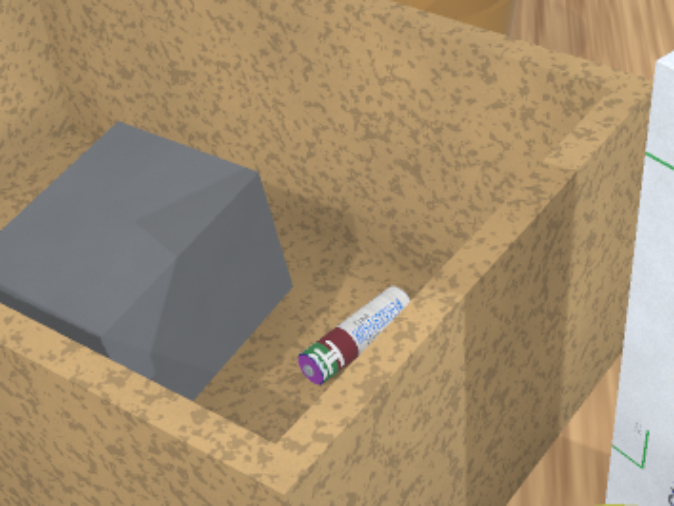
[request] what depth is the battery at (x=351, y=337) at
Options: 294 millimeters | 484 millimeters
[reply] 484 millimeters
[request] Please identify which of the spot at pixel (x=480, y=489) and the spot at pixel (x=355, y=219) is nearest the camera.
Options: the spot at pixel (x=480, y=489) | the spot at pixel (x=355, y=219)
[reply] the spot at pixel (x=480, y=489)
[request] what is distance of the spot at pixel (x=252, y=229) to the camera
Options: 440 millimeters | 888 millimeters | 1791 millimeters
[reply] 440 millimeters
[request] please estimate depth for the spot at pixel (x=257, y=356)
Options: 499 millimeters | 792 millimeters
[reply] 499 millimeters
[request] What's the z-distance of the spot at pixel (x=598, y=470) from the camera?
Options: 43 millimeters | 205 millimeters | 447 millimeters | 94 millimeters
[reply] 447 millimeters
